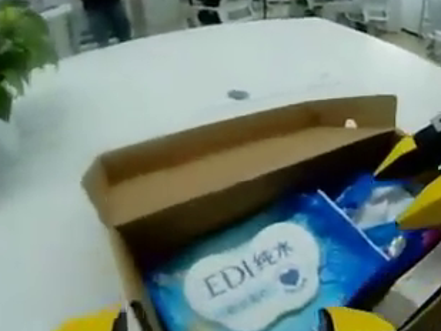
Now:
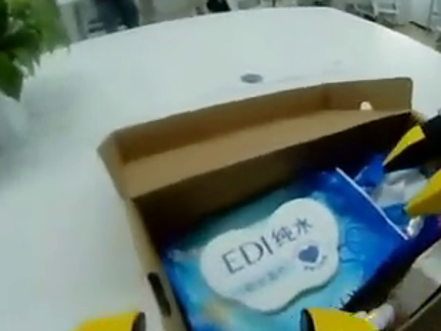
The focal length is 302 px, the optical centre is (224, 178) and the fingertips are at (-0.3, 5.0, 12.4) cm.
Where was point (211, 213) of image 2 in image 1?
[196, 236]
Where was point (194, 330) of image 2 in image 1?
out of view
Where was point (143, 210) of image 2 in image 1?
[127, 237]
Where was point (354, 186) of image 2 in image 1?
[335, 208]
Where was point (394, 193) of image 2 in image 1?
[377, 214]
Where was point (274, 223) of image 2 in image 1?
[256, 247]
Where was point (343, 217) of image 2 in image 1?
[324, 239]
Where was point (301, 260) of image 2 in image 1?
[282, 282]
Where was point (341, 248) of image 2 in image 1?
[322, 270]
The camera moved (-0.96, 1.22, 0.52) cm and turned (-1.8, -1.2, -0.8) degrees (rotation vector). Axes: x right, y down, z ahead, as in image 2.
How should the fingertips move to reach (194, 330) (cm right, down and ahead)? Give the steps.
Same point in image 1: out of view, so can't triangulate
Depth by eye ~ 17.7 cm
Right of the camera ~ -1.9 cm
Down from the camera ~ 9.8 cm
From the fingertips = (right, down, depth) - fingertips = (-1.9, 9.8, 17.7) - (-0.3, 5.0, 12.4) = (-1.6, 4.8, 5.3) cm
Would the fingertips close on that exact spot? no
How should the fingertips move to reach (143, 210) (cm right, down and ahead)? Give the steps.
Same point in image 1: (127, 237)
Lens distortion: too large to triangulate
Depth by eye ~ 20.5 cm
Right of the camera = (x - centre x) * depth / focal length = (143 - 224) * 20.5 / 302 = -5.5 cm
Down from the camera = (y - centre y) * depth / focal length = (210 - 178) * 20.5 / 302 = 2.2 cm
From the fingertips = (right, down, depth) - fingertips = (-5.5, 2.2, 20.5) - (-0.3, 5.0, 12.4) = (-5.2, -2.8, 8.1) cm
Would the fingertips close on that exact spot? no
